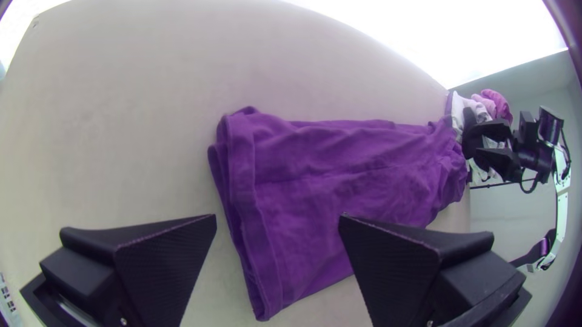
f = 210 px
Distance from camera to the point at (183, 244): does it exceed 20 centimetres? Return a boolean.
false
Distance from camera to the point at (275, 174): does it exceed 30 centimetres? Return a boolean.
false
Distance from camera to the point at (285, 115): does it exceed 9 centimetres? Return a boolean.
true
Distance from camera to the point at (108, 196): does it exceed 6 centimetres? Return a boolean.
true
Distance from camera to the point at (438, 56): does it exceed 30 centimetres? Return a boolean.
true
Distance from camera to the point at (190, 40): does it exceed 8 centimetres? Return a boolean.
true
